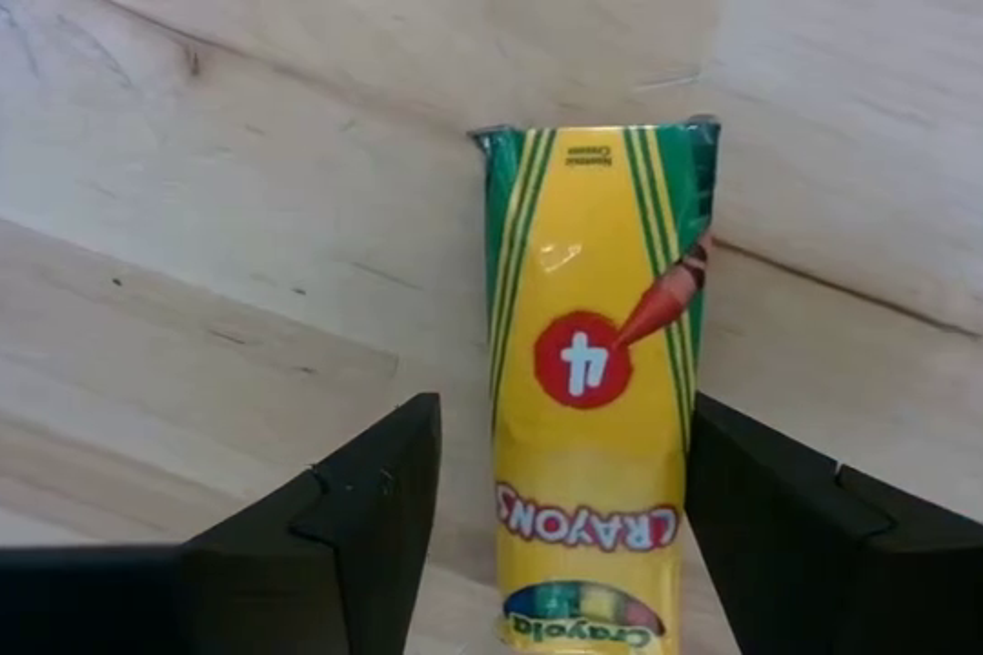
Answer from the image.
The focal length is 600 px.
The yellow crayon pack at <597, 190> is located 0.044 meters from the end effector's fingertips.
